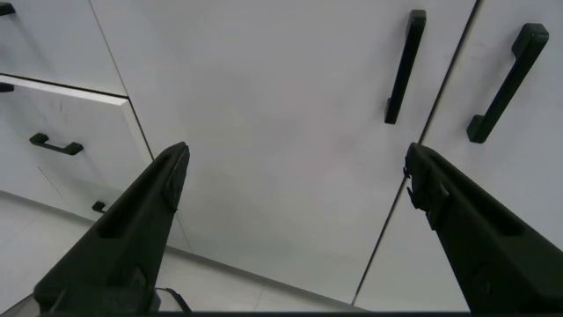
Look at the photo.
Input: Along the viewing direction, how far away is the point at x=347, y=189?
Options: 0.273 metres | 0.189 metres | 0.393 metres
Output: 0.393 metres
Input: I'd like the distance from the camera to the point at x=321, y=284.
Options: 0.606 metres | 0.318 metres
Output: 0.606 metres
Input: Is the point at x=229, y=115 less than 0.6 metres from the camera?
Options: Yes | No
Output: Yes
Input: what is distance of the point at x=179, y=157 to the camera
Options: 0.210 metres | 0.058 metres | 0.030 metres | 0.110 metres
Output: 0.110 metres
